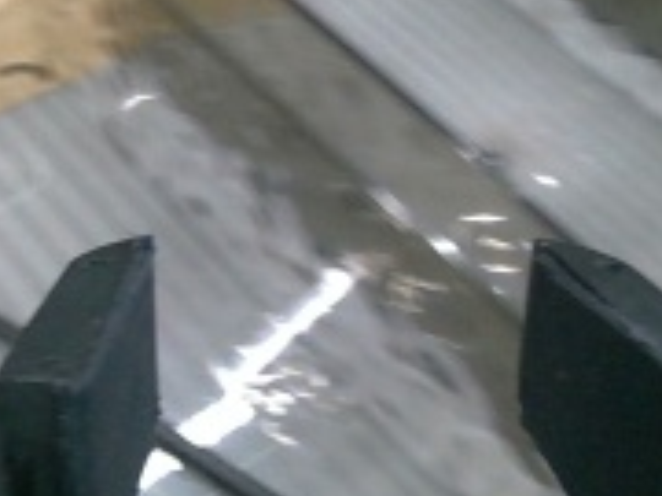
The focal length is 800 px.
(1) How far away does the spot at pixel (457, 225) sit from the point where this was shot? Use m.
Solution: 0.190 m
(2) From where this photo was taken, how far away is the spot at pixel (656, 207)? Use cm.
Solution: 29.0 cm
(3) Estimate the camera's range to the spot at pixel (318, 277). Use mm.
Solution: 231 mm
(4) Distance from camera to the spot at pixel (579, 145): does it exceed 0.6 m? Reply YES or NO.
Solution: NO
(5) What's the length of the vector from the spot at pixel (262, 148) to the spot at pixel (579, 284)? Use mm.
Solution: 124 mm
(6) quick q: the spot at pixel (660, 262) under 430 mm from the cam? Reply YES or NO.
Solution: YES
